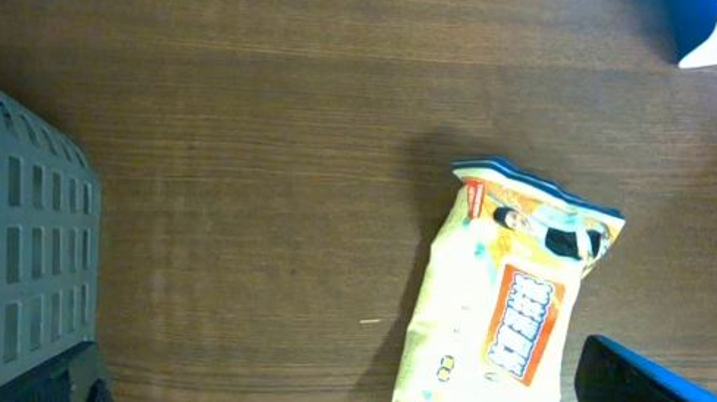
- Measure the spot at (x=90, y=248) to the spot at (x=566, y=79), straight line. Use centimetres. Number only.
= 40.1
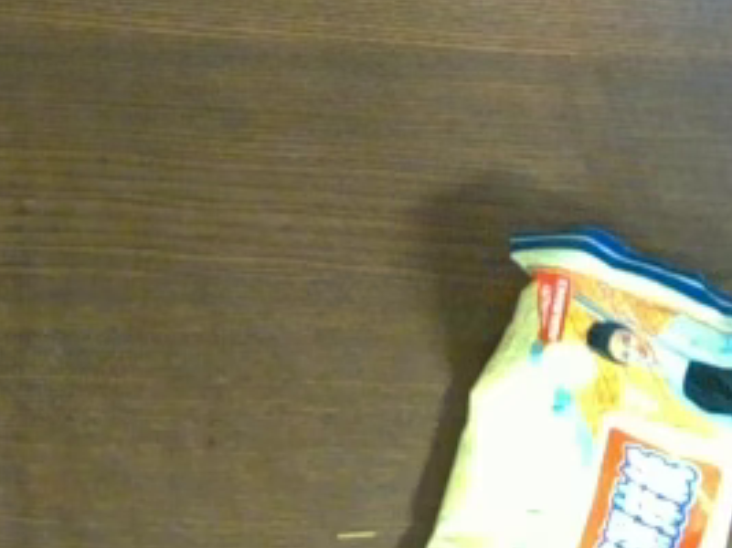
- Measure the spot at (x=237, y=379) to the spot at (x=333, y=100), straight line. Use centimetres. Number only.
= 12.9
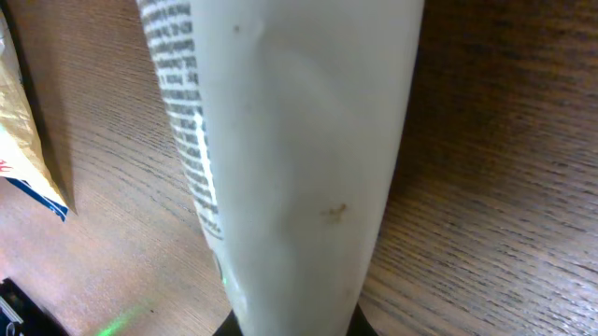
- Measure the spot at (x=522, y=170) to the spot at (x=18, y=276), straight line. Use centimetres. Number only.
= 58.6
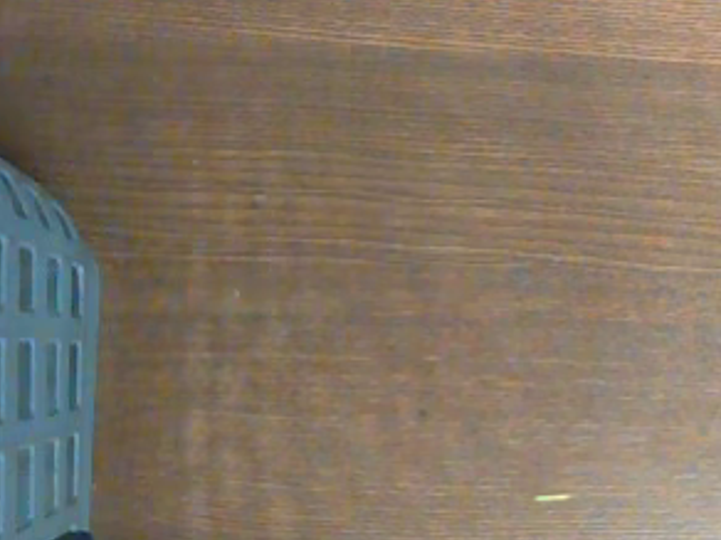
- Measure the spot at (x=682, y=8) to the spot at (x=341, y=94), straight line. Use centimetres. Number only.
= 17.5
